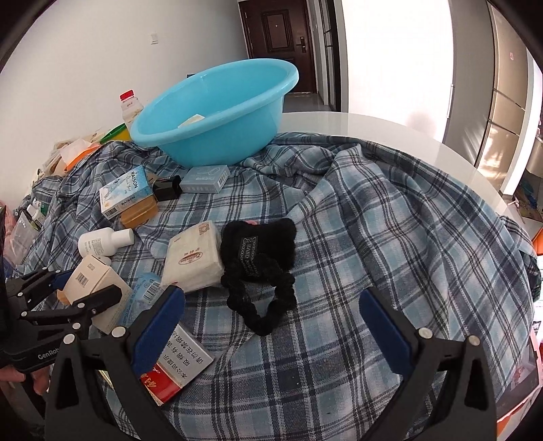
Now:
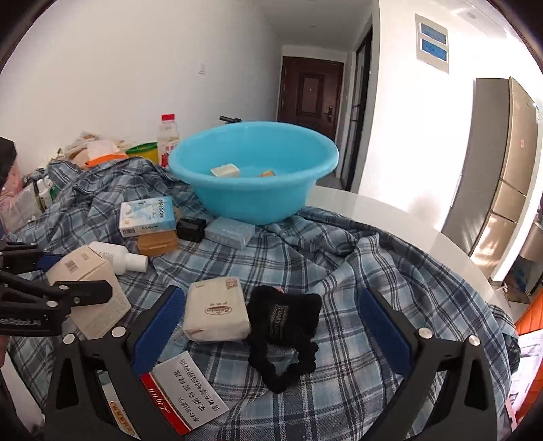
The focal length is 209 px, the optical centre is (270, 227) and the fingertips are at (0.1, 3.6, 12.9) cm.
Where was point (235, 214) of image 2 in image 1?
[205, 159]
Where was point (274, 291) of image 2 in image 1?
[243, 225]
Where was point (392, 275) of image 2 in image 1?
[381, 186]
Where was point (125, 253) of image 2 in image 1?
[111, 233]
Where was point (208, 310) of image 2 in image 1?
[182, 261]
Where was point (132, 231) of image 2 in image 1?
[114, 210]
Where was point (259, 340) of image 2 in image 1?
[232, 280]
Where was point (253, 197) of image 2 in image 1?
[216, 136]
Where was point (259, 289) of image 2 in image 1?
[229, 226]
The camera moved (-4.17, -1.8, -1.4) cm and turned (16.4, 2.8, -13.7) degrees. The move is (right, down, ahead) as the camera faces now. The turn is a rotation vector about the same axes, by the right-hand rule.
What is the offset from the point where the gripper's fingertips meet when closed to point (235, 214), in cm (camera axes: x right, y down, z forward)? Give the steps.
Match in image 1: (205, 159)
Lens distortion: too large to triangulate
Estimated depth ≈ 33.1 cm
Right of the camera = (x - centre x) * depth / focal length = (235 - 270) * 33.1 / 209 = -5.5 cm
Down from the camera = (y - centre y) * depth / focal length = (214 - 227) * 33.1 / 209 = -2.1 cm
From the fingertips = (right, down, depth) - fingertips = (-5.5, -2.1, 33.1) - (0.1, 3.6, 12.9) = (-5.6, -5.7, 20.2) cm
Between the fingers? no
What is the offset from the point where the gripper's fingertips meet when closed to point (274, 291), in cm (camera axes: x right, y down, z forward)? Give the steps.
Match in image 1: (243, 225)
Lens distortion: small
Corrected for the turn = (243, 225) rotated by (-16.4, -2.8, 13.7) degrees = (225, 278)
Shift in x = 225 - 274 = -49 px
Pixels from centre = 225 - 270 = -45 px
Depth = (focal length * move right - pixels from centre * move ahead) / shift = (209 * (-4.17) - (-45) * (-1.4)) / (-49) = (-871.53 - 63) / (-49) = -934.53 / (-49) = 19.1 cm
Right of the camera ≈ 0.3 cm
Down from the camera ≈ 6.1 cm
From the fingertips = (right, down, depth) - fingertips = (0.3, 6.1, 19.1) - (0.1, 3.6, 12.9) = (0.2, 2.5, 6.2) cm
Between the fingers? no
